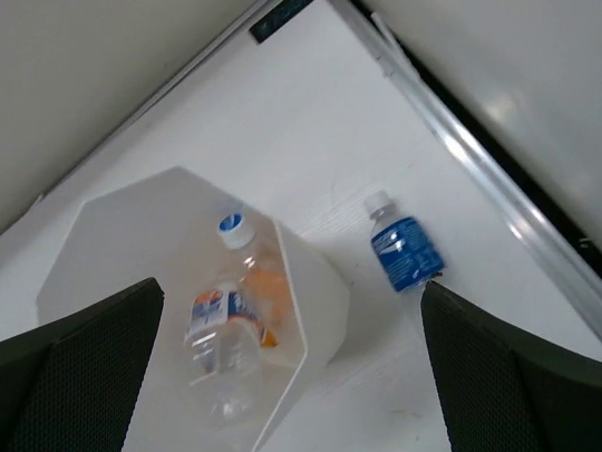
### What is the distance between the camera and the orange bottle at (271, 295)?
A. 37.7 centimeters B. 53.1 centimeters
B

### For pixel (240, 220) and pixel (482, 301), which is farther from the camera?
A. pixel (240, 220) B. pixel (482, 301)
B

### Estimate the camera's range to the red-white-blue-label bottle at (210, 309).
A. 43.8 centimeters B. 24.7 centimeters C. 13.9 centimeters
A

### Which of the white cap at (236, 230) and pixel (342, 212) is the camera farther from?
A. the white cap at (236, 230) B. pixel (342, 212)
B

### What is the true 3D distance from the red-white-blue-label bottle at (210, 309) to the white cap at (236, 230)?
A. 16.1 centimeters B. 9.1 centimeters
B

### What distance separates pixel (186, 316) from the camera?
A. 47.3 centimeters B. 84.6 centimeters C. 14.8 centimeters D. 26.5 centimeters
A

